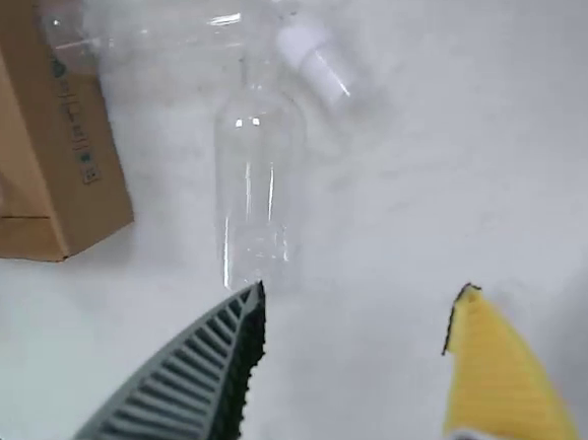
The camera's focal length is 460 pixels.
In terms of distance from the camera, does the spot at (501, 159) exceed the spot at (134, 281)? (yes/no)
no
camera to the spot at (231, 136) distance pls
around 24.9 cm
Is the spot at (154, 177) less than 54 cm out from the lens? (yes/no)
yes
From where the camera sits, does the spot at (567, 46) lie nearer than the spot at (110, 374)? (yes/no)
yes
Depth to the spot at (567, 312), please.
around 21.4 cm
